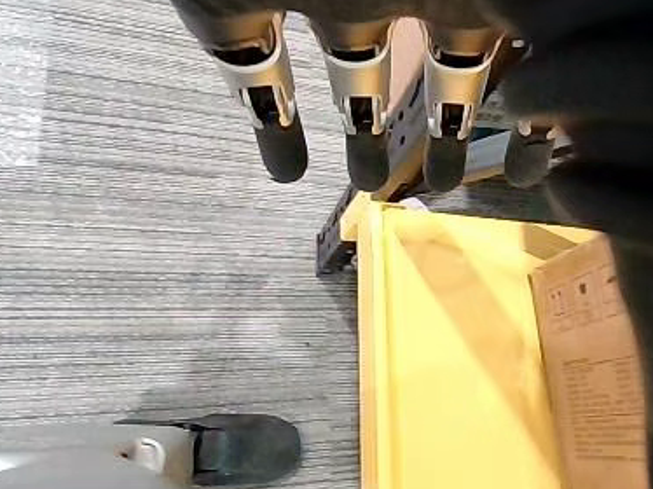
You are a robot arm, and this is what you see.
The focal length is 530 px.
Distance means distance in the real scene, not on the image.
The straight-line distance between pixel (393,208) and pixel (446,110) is 0.268m.
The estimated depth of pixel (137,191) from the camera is 0.594m.
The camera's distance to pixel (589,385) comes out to 0.351m.
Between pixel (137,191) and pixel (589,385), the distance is 0.480m.
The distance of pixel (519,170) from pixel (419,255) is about 0.243m.
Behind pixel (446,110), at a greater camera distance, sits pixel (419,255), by 0.236m.
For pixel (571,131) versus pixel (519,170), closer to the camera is pixel (571,131).
